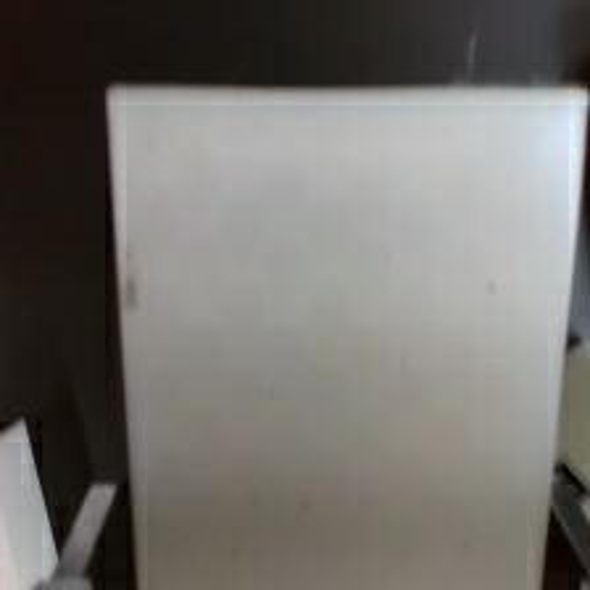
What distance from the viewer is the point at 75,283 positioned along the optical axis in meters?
0.245

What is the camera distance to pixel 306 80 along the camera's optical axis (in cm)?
23.3

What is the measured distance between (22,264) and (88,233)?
1.61 inches

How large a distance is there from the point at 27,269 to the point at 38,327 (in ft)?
0.065

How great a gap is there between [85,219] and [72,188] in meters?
0.012

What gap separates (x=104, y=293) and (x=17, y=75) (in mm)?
85

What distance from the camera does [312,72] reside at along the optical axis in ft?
0.764

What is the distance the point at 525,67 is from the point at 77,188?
0.254 m

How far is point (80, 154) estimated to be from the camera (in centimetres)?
24.0

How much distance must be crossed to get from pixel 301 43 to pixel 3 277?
19.0 centimetres

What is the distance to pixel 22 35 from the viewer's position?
9.28 inches

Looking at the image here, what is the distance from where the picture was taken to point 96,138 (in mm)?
239

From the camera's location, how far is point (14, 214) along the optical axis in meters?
0.243

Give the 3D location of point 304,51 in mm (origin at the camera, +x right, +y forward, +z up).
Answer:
(3, 232, 75)

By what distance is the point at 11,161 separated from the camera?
24.1 centimetres

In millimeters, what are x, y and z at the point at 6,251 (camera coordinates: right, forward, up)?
(-172, 244, 13)

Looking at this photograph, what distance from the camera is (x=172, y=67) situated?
0.235 meters

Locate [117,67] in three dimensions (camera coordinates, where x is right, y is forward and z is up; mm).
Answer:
(-103, 236, 71)
